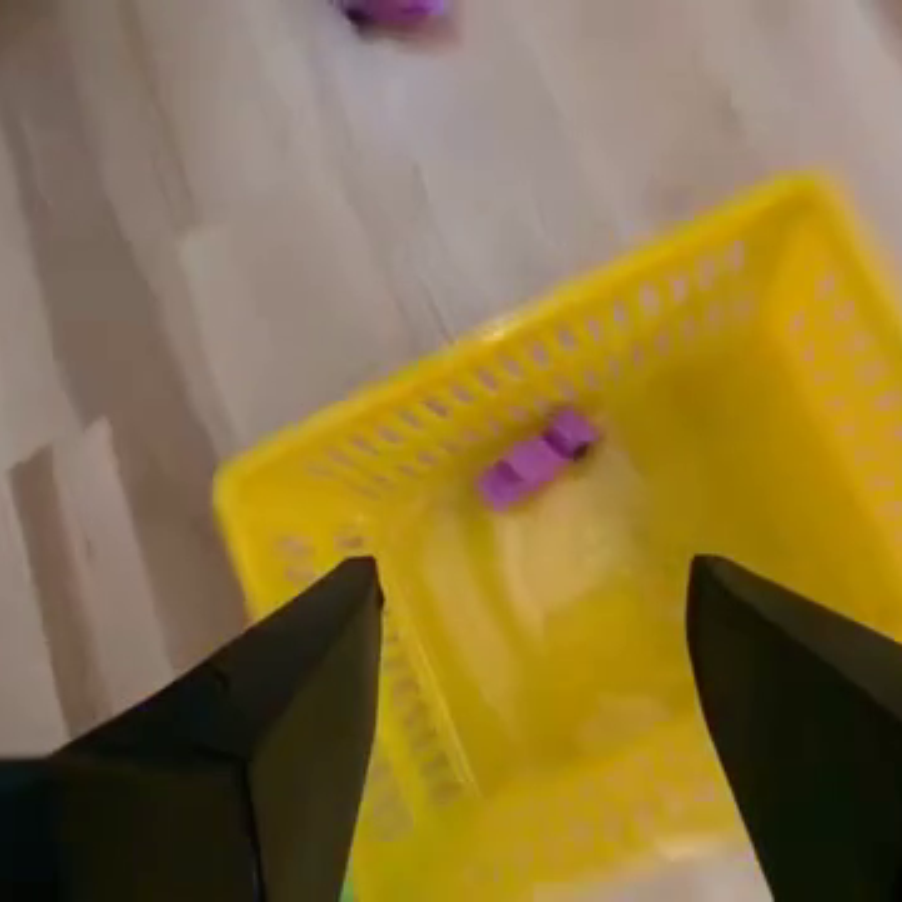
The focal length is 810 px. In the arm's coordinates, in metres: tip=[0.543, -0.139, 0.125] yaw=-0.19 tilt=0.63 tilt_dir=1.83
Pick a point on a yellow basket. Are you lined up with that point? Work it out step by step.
Yellow basket: at (657, 502)
Going straight down, the gripper lands at: (636, 599)
Error right in the image ~ 0.006 m
Error up in the image ~ 0.026 m
Image right, in the arm's axes = (cos(yaw), sin(yaw)) = (cos(-0.19), sin(-0.19)) = (0.982, -0.189)
Image up, in the arm's axes = (-sin(yaw), cos(yaw)) = (0.189, 0.982)
Move = error right * image right + error up * image up = 0.006 * (0.982, -0.189) + 0.026 * (0.189, 0.982) = (0.011, 0.024) m
New position = tip + move = (0.543, -0.139) + (0.011, 0.024) = (0.554, -0.115) m
Length of the move = sqrt(0.011**2 + 0.024**2) = 0.026 m
Lined up (within 0.02 m)? 0.026 >= 0.02, so no
